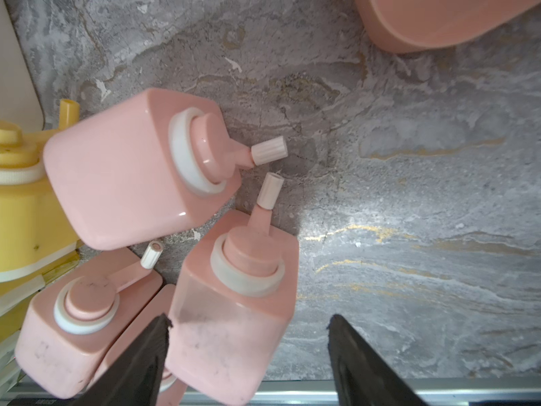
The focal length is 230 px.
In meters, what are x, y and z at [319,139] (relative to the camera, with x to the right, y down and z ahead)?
(0.029, -0.037, 0.144)

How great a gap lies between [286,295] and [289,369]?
0.137 metres

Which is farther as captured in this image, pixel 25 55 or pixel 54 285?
pixel 25 55

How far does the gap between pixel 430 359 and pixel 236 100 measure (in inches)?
8.55

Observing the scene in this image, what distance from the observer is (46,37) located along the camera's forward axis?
0.152 metres

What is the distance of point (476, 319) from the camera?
16.1cm

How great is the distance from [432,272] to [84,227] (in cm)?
19.9

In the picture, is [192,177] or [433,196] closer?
[192,177]

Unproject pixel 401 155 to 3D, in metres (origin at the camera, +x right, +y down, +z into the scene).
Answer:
(0.075, -0.026, 0.140)

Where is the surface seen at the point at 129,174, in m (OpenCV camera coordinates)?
(-0.055, -0.010, 0.083)

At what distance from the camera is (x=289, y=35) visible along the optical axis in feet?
0.428

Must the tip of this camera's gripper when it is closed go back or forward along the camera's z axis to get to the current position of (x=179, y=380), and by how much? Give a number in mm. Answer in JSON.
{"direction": "forward", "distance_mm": 45}

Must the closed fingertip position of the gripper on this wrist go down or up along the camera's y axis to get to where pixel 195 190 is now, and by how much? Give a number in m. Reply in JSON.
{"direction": "up", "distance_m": 0.054}

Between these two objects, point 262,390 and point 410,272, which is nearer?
point 410,272

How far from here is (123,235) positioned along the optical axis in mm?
93

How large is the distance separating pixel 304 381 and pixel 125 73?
271mm

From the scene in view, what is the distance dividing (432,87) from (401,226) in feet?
0.246

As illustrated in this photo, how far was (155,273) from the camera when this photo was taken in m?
0.195

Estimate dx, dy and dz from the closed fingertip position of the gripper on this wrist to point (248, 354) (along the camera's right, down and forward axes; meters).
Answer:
(-0.001, 0.012, 0.004)

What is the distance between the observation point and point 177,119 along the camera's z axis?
0.281ft

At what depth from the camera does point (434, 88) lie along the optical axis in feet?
0.420

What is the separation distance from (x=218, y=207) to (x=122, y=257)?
0.440 feet

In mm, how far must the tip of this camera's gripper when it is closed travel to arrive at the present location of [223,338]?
14

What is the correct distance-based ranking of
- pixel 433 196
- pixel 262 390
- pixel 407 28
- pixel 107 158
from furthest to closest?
1. pixel 262 390
2. pixel 433 196
3. pixel 407 28
4. pixel 107 158

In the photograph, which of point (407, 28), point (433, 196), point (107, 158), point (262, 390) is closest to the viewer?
point (107, 158)

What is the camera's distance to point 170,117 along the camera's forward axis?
8.6 centimetres

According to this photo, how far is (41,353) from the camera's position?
5.15 inches
